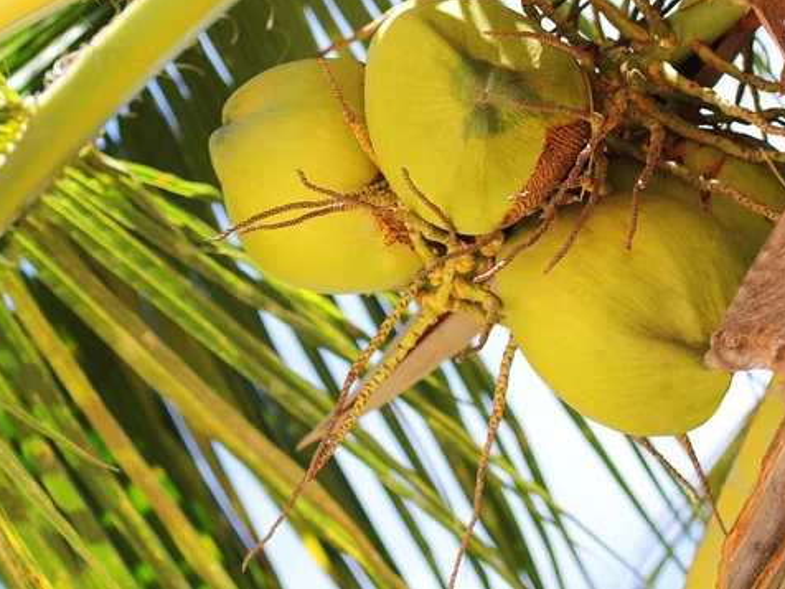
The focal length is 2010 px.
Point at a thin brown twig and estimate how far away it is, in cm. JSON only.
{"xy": [337, 414], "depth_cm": 165.2}
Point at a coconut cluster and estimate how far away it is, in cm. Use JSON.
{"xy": [482, 180], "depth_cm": 153.2}
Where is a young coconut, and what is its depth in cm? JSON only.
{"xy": [625, 310], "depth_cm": 152.2}
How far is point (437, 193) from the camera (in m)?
1.53
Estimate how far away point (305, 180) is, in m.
1.60
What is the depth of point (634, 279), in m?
1.53
